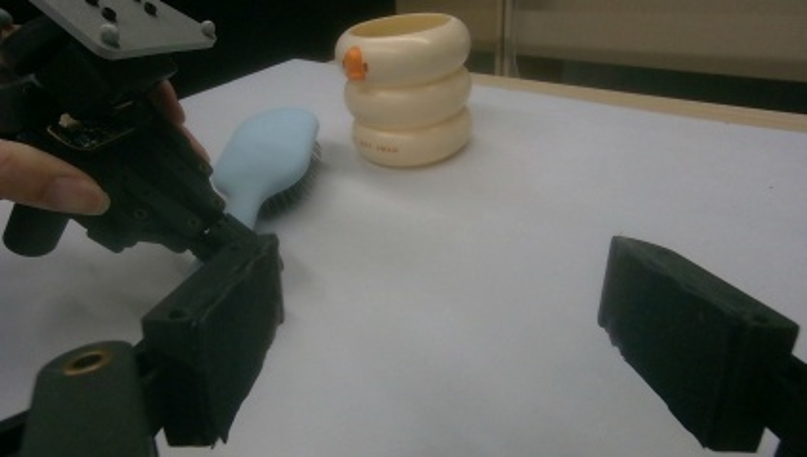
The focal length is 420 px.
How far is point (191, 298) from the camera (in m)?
0.068
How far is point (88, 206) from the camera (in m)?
0.168
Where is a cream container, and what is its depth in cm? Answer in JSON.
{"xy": [402, 52], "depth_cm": 28.0}
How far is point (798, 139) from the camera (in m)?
0.310
